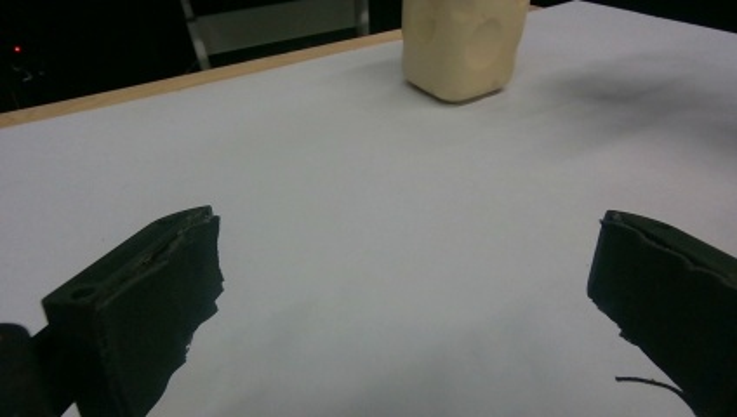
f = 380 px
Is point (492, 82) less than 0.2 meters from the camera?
no
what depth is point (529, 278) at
0.187 meters
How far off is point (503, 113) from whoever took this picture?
0.316 meters
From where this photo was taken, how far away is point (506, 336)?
0.163 meters
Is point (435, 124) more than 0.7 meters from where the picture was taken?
no
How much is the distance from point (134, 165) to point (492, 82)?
0.294 meters
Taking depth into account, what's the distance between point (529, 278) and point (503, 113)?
0.176 meters
